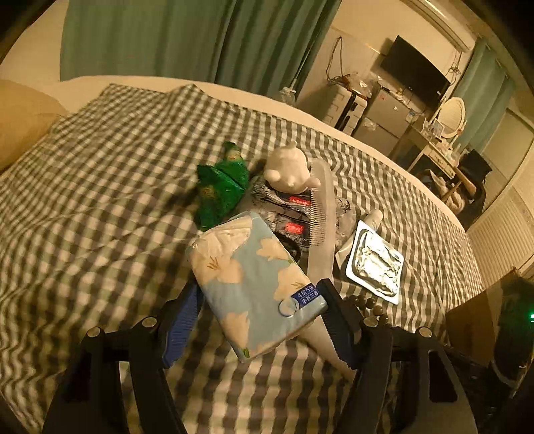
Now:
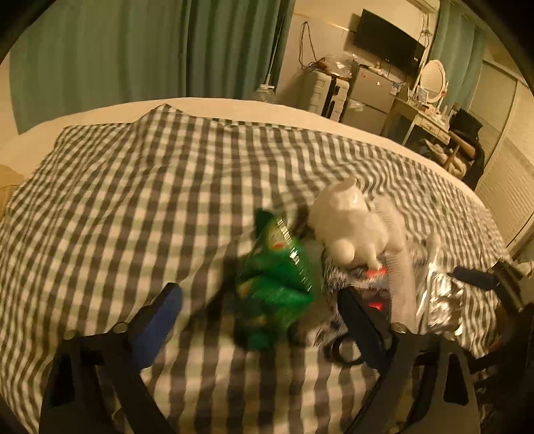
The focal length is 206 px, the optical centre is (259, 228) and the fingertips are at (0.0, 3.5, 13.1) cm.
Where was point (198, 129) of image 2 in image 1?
[212, 106]
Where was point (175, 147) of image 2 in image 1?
[192, 113]
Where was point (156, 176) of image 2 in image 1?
[176, 127]
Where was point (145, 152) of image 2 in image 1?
[171, 112]
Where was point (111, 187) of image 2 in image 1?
[143, 128]
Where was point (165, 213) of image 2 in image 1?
[175, 148]
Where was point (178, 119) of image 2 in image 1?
[199, 96]
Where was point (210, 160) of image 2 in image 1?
[214, 126]
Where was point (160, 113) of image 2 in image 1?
[187, 89]
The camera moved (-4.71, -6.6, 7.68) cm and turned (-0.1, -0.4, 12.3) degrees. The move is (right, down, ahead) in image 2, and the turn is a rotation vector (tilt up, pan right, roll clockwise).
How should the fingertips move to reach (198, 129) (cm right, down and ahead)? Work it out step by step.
Match in image 1: (212, 106)
Lens distortion: too large to triangulate
Estimated depth ≈ 22.5 cm
Right of the camera ≈ -7.5 cm
Down from the camera ≈ -12.2 cm
From the fingertips = (right, down, depth) - fingertips = (-7.5, -12.2, 22.5) - (0.0, 3.5, 13.1) = (-7.5, -15.7, 9.4) cm
Would closing now pinch that exact spot? no
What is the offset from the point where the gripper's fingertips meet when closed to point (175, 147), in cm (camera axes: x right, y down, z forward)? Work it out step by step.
Match in image 1: (192, 113)
Lens distortion: too large to triangulate
Estimated depth ≈ 20.4 cm
Right of the camera ≈ -9.4 cm
Down from the camera ≈ -9.1 cm
From the fingertips = (right, down, depth) - fingertips = (-9.4, -9.1, 20.4) - (0.0, 3.5, 13.1) = (-9.4, -12.6, 7.3) cm
Would closing now pinch that exact spot? no
